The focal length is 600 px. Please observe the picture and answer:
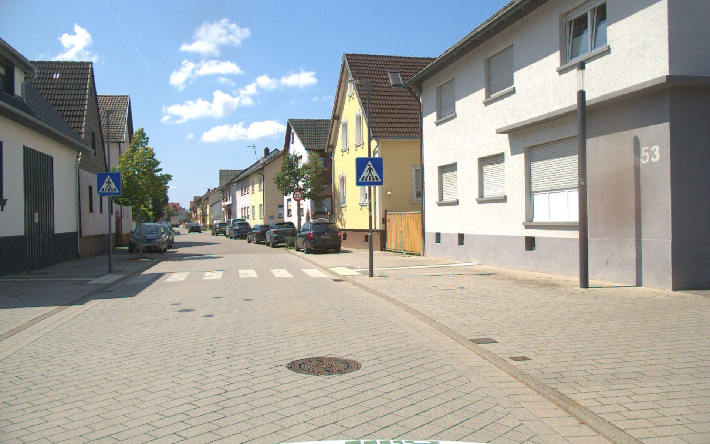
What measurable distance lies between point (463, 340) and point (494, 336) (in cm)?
43

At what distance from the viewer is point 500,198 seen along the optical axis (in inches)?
699

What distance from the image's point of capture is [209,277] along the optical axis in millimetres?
17188

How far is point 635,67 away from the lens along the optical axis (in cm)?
1218

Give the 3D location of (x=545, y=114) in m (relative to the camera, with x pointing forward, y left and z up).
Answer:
(14.77, -4.58, 2.45)

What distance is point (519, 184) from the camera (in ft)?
54.9

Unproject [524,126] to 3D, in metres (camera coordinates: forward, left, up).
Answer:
(15.96, -4.37, 2.33)

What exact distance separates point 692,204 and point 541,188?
16.2 feet

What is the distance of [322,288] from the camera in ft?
45.4

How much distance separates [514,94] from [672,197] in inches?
257

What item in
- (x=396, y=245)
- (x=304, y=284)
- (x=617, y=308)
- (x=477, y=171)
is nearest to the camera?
(x=617, y=308)

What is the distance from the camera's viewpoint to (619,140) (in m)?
12.7

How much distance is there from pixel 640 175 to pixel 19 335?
11418 millimetres

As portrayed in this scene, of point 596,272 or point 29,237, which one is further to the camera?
point 29,237

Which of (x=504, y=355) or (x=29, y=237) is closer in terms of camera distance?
(x=504, y=355)

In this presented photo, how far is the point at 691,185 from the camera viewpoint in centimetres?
1137

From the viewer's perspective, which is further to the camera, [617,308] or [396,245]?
[396,245]

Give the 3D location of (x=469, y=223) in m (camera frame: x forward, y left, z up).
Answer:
(20.02, -3.65, -0.17)

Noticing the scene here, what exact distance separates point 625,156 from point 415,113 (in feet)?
58.2

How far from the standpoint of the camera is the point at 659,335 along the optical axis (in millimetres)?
7503

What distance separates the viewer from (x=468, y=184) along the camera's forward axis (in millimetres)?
20024

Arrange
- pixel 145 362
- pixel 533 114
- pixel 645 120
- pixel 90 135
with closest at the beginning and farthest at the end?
1. pixel 145 362
2. pixel 645 120
3. pixel 533 114
4. pixel 90 135

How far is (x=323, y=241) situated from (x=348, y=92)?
8.79 m
